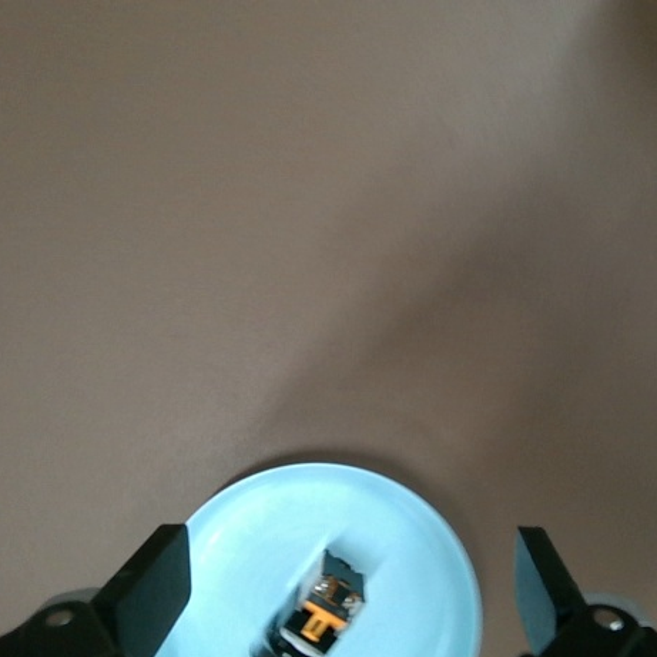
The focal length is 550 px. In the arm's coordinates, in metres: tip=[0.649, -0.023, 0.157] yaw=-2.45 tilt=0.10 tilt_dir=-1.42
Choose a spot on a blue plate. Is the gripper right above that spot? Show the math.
Blue plate: pixel (419, 570)
Going straight down, the gripper lands at: (356, 453)
Error right in the picture ~ 0.036 m
Error up in the picture ~ -0.071 m
Picture right, in the arm's axes = (cos(yaw), sin(yaw)) = (cos(-2.45), sin(-2.45)) = (-0.770, -0.638)
Picture up, in the arm's axes = (-sin(yaw), cos(yaw)) = (0.638, -0.770)
Move = error right * picture right + error up * picture up = 0.036 * (-0.770, -0.638) + (-0.071) * (0.638, -0.770) = (-0.073, 0.032) m
New position = tip + move = (0.649, -0.023) + (-0.073, 0.032) = (0.576, 0.009) m
Length of the move = sqrt((-0.073)**2 + 0.032**2) = 0.080 m
Lined up (within 0.02 m)? 0.080 >= 0.02, so no
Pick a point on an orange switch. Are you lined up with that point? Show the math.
Orange switch: pixel (318, 613)
Going straight down, the gripper lands at: (356, 453)
Error right in the picture ~ -0.022 m
Error up in the picture ~ -0.079 m
Picture right, in the arm's axes = (cos(yaw), sin(yaw)) = (cos(-2.45), sin(-2.45)) = (-0.770, -0.638)
Picture up, in the arm's axes = (-sin(yaw), cos(yaw)) = (0.638, -0.770)
Move = error right * picture right + error up * picture up = -0.022 * (-0.770, -0.638) + (-0.079) * (0.638, -0.770) = (-0.033, 0.075) m
New position = tip + move = (0.649, -0.023) + (-0.033, 0.075) = (0.616, 0.052) m
Length of the move = sqrt((-0.033)**2 + 0.075**2) = 0.082 m
Lined up (within 0.02 m)? 0.082 >= 0.02, so no
